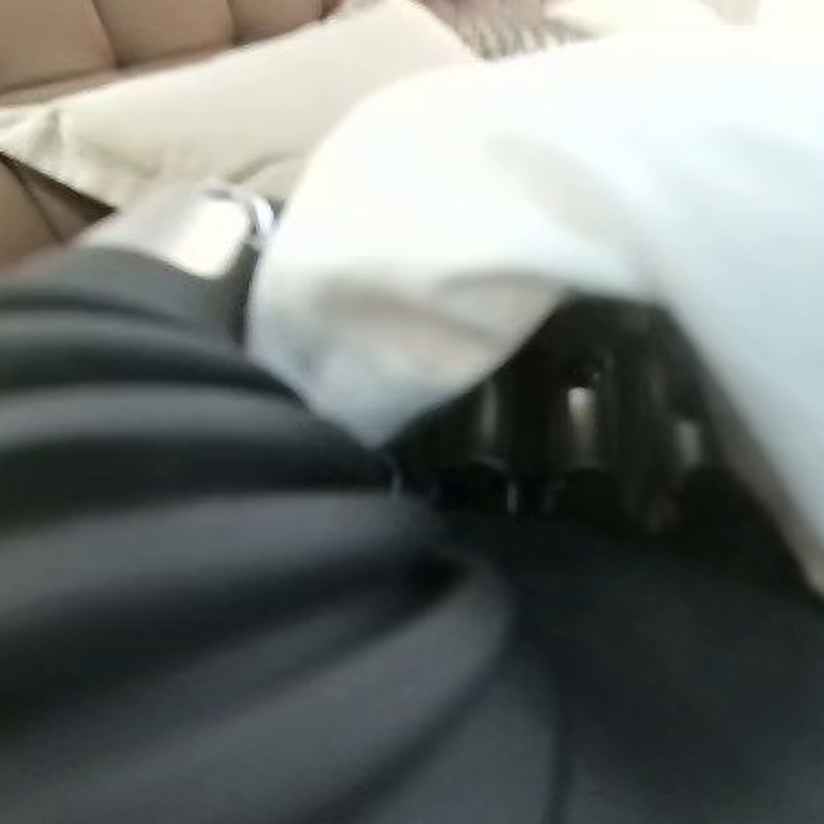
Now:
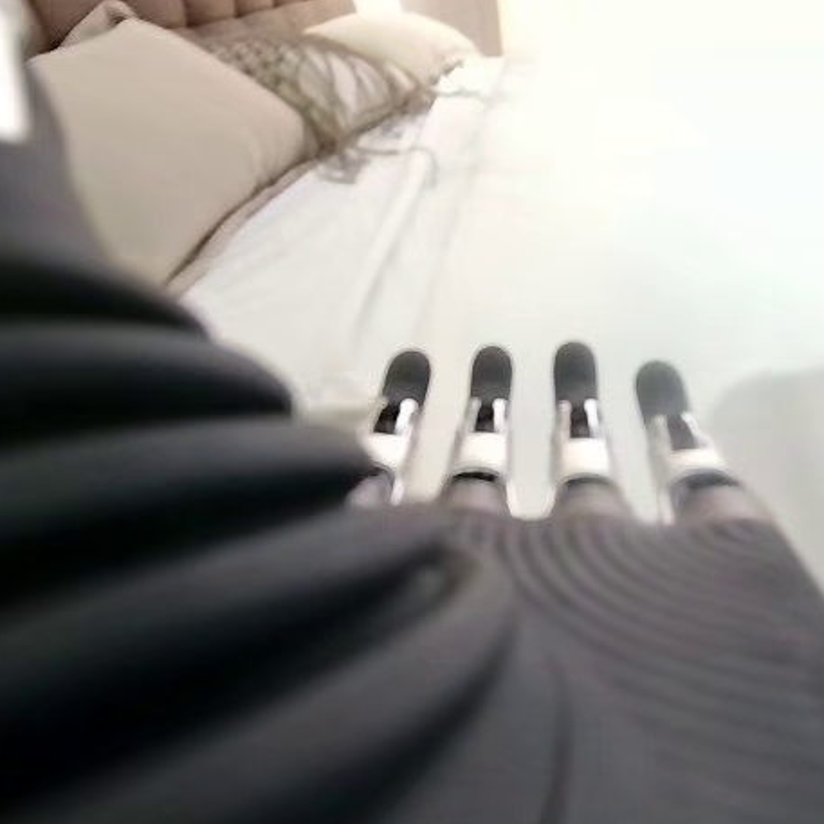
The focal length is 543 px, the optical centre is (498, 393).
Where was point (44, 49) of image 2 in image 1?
[318, 15]
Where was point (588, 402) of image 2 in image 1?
moved
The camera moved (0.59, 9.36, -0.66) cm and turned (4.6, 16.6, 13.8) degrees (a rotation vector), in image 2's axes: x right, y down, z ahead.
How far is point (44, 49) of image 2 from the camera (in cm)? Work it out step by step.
Match in image 1: (318, 15)
Lens distortion: too large to triangulate
Depth ≈ 83.5 cm
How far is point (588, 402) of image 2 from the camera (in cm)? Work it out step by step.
Match in image 1: it moved, so can't triangulate
Depth ≈ 12.1 cm
